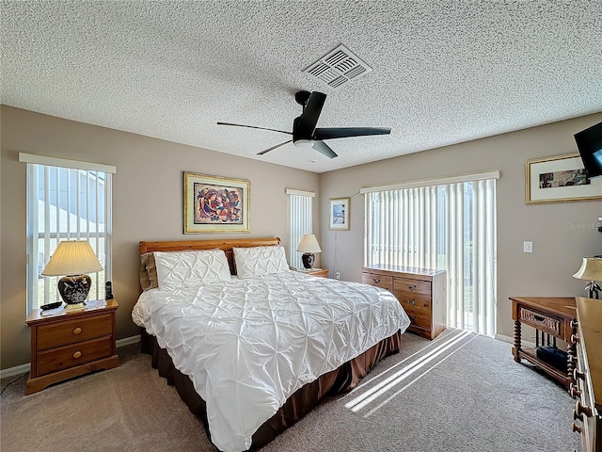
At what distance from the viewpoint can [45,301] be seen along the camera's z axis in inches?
106

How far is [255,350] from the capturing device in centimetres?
161

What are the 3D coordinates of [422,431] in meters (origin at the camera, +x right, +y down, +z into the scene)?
(0.83, 1.40, 1.79)

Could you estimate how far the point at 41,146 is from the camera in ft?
8.76

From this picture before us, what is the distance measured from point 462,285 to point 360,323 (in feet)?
6.78

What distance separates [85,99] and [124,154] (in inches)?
33.7

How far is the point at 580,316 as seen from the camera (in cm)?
132

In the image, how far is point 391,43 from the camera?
1636mm

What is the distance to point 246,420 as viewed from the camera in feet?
4.63

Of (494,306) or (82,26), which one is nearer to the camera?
(82,26)

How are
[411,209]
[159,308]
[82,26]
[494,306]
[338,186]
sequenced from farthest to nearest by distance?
1. [338,186]
2. [411,209]
3. [494,306]
4. [159,308]
5. [82,26]

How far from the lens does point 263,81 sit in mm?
2070

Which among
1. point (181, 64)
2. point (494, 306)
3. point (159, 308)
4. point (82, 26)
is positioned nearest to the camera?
point (82, 26)

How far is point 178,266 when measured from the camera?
306 cm

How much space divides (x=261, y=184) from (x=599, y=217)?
4118 millimetres

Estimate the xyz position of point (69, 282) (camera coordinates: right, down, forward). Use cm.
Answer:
(-221, 53, 252)

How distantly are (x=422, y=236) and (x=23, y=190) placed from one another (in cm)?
477

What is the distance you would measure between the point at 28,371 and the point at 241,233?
270cm

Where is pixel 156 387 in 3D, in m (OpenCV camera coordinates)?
(-1.24, 1.39, 2.27)

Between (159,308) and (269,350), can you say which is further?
(159,308)

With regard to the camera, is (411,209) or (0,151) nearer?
(0,151)

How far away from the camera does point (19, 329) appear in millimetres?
2566

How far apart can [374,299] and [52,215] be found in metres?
3.41
